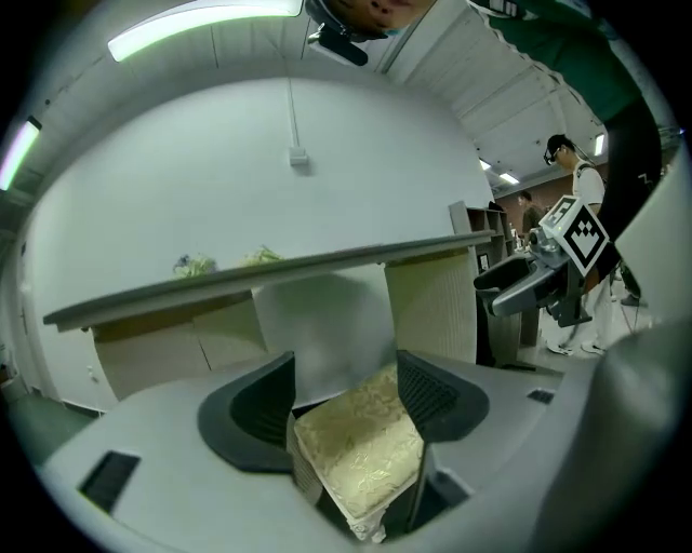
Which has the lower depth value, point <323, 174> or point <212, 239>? Point <212, 239>, it seems.
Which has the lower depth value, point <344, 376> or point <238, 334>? Point <238, 334>, it seems.
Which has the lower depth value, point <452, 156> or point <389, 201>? Point <389, 201>, it seems.
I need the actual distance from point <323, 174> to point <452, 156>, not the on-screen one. Estimated: 148.6 centimeters.
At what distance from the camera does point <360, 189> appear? The depth is 86.6 centimeters.
